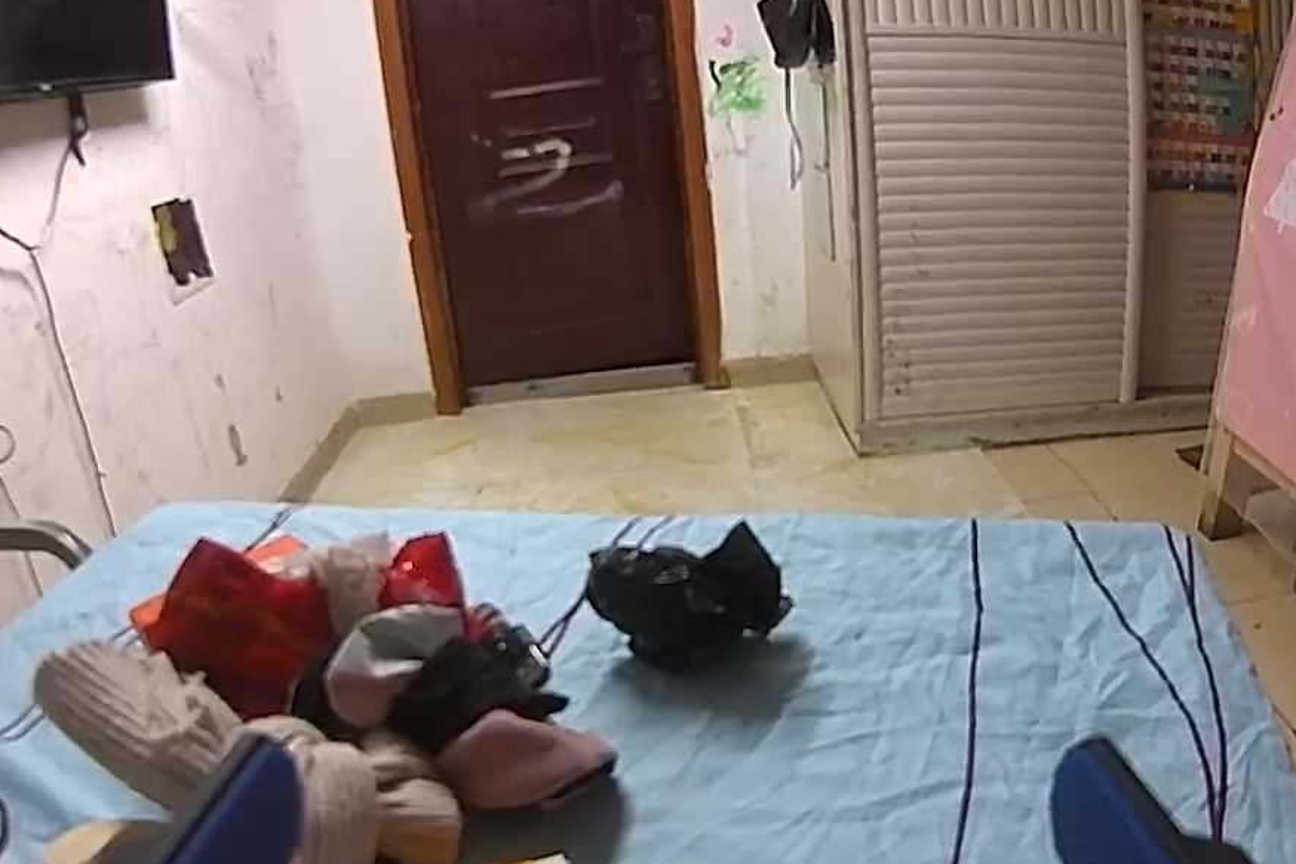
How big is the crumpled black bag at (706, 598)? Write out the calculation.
Actual size ≈ 6.9 cm
Edge pixels: (598, 615), (784, 586)
Size in pixels = √((784 - 598)² + (615 - 586)²) = 188 px
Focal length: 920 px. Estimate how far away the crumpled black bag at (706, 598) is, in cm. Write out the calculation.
Distance = focal length × actual size / size in pixels = 920 × 6.9 / 188 = 33.8 cm
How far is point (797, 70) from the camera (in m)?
2.17
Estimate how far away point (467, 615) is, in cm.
31.5
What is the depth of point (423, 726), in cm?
26.7
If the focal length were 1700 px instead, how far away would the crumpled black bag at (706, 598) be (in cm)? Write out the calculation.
Distance = focal length × actual size / size in pixels = 1700 × 6.9 / 188 = 62.4 cm
